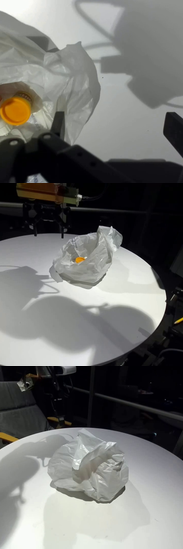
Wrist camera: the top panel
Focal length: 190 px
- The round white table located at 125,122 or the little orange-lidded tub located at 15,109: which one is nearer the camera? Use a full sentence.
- Of the round white table located at 125,122 and the little orange-lidded tub located at 15,109, the one in front from the camera's view is the little orange-lidded tub.
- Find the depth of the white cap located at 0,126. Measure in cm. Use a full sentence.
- From where the picture was taken, the white cap located at 0,126 is about 33.6 cm away.
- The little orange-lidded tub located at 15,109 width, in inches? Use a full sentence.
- The little orange-lidded tub located at 15,109 is roughly 2.3 in across.
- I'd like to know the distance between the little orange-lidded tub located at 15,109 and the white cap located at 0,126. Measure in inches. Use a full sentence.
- Taking depth into account, the little orange-lidded tub located at 15,109 and the white cap located at 0,126 are 2.0 in apart.
